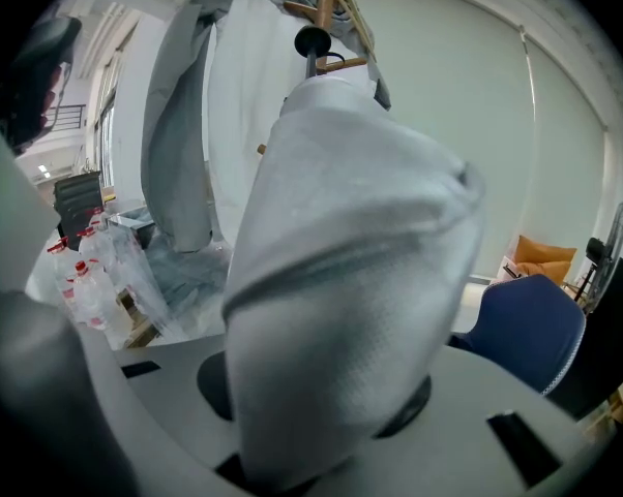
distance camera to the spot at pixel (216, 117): 0.153 metres
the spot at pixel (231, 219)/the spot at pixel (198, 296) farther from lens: the spot at pixel (198, 296)
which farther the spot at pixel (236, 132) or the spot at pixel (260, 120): the spot at pixel (260, 120)
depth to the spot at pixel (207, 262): 0.553 metres
